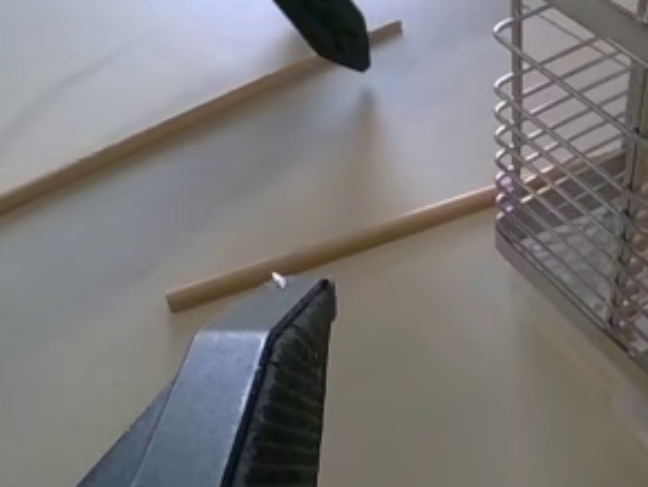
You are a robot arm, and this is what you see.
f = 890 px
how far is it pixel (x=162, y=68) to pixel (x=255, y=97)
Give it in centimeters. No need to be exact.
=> Around 6 centimeters.
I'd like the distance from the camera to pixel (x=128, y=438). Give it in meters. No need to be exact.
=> Around 0.07 meters.
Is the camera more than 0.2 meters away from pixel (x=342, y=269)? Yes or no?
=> Yes.
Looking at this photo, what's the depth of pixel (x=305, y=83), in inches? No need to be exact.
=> Around 18 inches.
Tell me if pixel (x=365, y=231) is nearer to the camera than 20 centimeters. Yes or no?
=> No.
